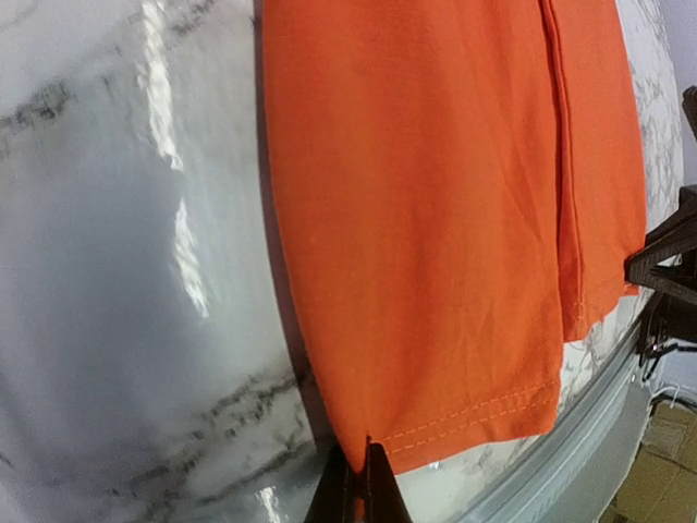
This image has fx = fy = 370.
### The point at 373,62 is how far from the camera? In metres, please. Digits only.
0.078

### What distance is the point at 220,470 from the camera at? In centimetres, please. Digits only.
7.7

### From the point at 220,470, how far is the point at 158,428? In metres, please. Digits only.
0.020

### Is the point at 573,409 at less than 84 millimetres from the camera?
No.

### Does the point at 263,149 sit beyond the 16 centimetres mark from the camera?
No.

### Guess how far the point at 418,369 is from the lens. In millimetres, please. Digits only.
100

